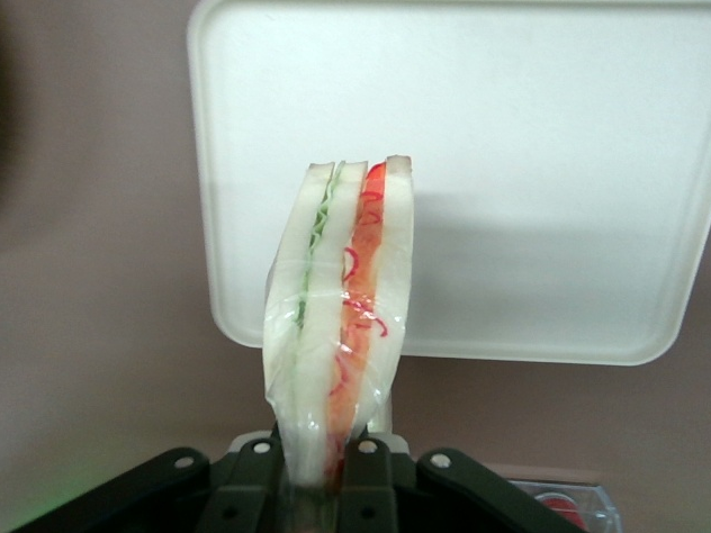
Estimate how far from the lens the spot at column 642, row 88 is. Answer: 30 centimeters
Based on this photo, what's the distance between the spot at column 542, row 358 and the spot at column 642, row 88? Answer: 22 centimeters
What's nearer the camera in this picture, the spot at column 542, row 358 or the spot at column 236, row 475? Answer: the spot at column 236, row 475
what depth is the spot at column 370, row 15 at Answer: 30 centimeters
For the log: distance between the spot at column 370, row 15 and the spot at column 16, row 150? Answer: 29 centimeters
